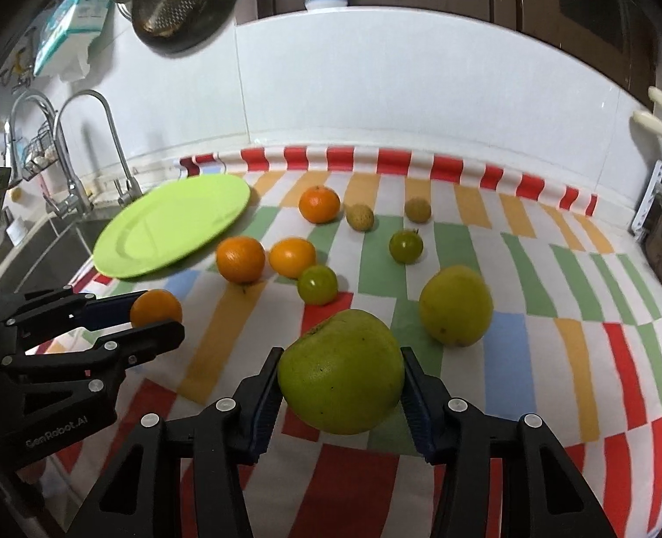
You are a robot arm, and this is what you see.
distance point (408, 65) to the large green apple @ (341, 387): 0.36 meters.
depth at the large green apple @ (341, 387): 0.08 meters.
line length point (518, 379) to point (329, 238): 0.20 meters.
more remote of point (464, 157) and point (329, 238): Point (464, 157).
